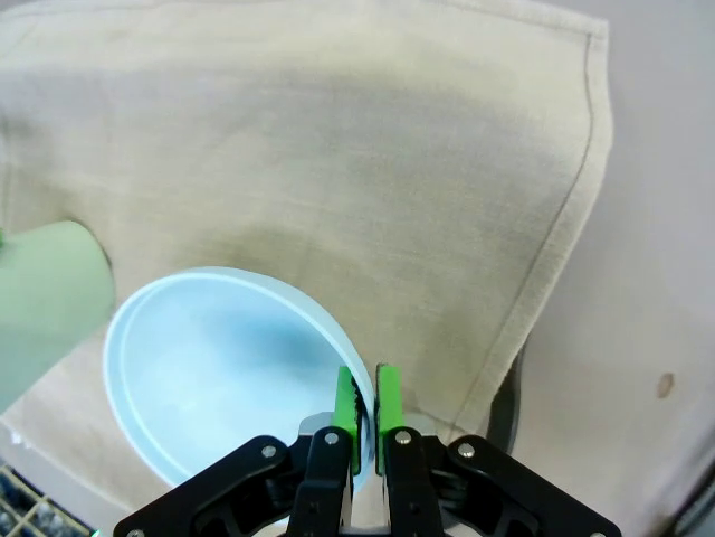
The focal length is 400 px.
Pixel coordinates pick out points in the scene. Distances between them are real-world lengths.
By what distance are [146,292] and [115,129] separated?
0.307 feet

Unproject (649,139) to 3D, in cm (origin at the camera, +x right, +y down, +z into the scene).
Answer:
(12.5, -5.9, 13.5)

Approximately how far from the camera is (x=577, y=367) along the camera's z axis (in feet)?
0.563

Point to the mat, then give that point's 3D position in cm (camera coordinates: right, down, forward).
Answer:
(335, 168), at (-0.9, -4.2, 15.4)

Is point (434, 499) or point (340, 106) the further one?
point (340, 106)

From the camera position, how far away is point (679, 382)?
16.3cm

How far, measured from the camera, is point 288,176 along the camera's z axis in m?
0.160

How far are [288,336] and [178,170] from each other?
91 millimetres

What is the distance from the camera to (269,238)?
0.559ft

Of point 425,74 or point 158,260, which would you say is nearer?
point 425,74

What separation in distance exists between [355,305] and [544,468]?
0.142 metres

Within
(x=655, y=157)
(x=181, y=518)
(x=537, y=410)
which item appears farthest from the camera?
(x=537, y=410)

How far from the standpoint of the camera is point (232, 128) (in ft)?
0.513

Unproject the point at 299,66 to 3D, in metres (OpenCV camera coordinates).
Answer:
(-0.023, -0.082, 0.144)

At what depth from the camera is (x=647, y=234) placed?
0.148 m

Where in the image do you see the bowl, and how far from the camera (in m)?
[211,375], 0.161 m

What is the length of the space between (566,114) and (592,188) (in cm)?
3.2

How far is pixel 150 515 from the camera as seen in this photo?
0.073 metres

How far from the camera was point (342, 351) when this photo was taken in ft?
0.411
